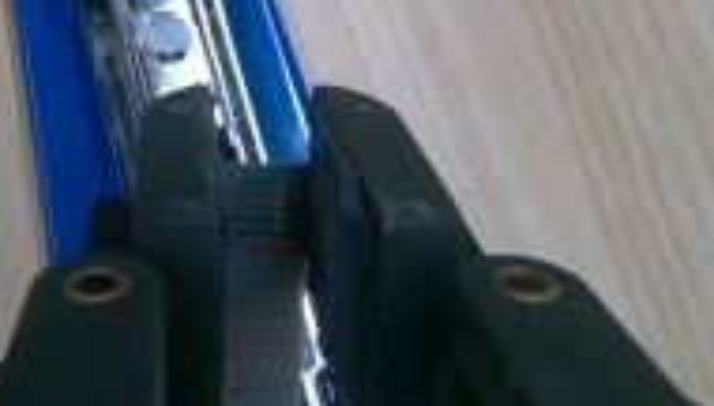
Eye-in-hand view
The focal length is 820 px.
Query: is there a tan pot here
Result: no
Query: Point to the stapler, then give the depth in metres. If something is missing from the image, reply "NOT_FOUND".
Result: (50, 43), 0.144 m
